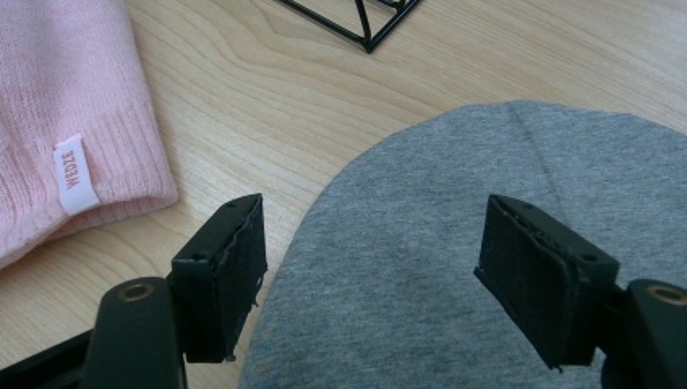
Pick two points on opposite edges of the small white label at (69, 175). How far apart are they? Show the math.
True span ≈ 1.3 cm
Opposite edges: (58, 179), (87, 171)
Span in pixels = sqrt((87 - 58)^2 + (179 - 171)^2) = 30 px
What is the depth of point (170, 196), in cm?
14.1
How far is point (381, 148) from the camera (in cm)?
14.9
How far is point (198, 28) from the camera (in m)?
0.183
